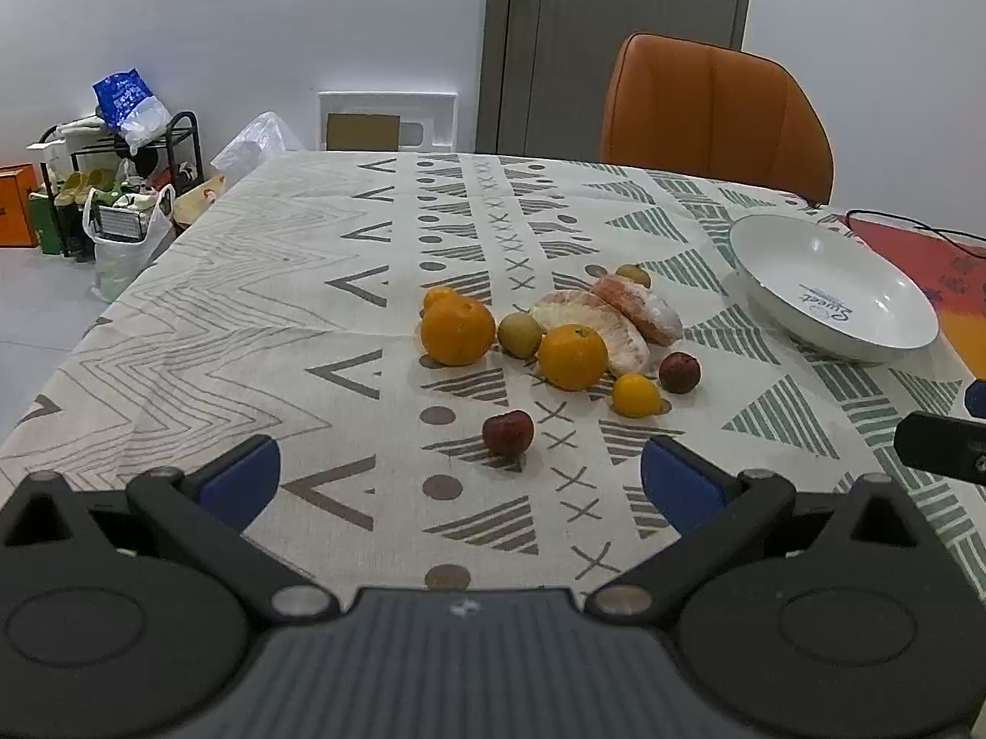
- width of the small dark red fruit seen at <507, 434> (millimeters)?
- 24 mm
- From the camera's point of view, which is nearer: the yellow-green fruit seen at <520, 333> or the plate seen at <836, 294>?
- The yellow-green fruit
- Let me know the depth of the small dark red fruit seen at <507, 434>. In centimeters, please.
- 25 cm
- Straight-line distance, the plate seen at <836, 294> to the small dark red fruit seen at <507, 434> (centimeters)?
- 35 cm
